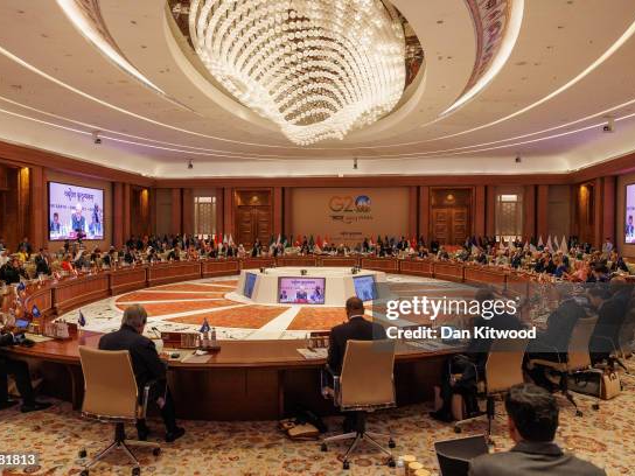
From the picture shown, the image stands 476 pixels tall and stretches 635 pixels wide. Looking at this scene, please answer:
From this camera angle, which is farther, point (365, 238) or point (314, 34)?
point (365, 238)

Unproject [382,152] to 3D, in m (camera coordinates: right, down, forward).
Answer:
(2.43, -3.22, 17.63)

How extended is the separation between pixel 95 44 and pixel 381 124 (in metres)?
8.01

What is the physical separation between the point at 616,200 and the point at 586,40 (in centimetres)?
1120

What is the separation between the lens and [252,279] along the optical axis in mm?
10815

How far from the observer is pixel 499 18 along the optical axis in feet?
21.3

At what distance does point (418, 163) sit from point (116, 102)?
13056mm

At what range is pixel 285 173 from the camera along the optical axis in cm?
2068

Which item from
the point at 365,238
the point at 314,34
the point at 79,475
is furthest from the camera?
the point at 365,238

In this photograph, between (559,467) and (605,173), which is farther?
(605,173)

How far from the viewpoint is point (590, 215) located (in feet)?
60.2

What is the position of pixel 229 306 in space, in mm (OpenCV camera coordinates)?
(-1899, 1469, 10026)

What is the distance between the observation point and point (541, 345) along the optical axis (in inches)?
187

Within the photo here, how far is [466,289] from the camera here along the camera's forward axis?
41.4 ft

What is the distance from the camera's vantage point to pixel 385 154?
18214mm

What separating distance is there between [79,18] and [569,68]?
7715 millimetres

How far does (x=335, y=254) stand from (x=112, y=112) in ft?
29.4

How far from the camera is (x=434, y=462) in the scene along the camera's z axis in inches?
136

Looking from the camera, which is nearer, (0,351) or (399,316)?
(0,351)

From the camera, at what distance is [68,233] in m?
15.8

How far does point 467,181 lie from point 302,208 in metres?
7.20

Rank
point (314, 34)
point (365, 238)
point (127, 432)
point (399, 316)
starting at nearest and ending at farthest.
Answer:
point (127, 432) → point (314, 34) → point (399, 316) → point (365, 238)

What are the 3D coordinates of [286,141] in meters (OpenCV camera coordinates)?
(-1.03, -3.20, 15.51)
